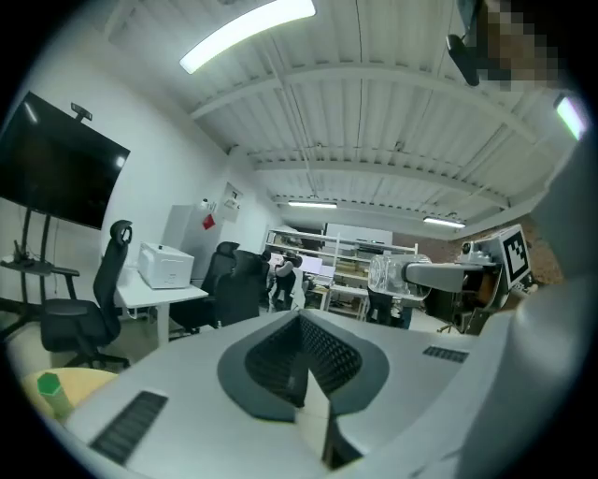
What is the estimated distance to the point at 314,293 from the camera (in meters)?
3.649

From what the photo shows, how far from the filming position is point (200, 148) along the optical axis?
2.496 m

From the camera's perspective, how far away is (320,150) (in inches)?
126.60

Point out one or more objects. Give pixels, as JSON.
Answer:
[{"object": "held container", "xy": [391, 274]}]

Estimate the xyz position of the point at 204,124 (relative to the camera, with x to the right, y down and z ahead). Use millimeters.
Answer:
(-2344, -2707, 2397)

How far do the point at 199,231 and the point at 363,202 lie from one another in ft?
19.449

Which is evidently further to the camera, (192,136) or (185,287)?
(192,136)

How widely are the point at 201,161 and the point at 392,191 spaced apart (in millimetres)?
5733

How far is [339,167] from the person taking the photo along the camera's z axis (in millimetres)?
3505

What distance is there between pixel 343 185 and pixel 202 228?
14.650 ft

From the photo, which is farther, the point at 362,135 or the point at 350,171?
the point at 350,171

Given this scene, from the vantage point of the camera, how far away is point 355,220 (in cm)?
677.7

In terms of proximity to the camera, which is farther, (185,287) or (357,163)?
(357,163)

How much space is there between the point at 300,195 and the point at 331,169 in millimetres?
2702

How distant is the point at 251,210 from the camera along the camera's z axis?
4.696 m

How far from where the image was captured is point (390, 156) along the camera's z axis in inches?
111.82

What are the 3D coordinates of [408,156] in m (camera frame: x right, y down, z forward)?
(2.509, -1.960, 2.623)

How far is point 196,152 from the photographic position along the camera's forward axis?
95.66 inches
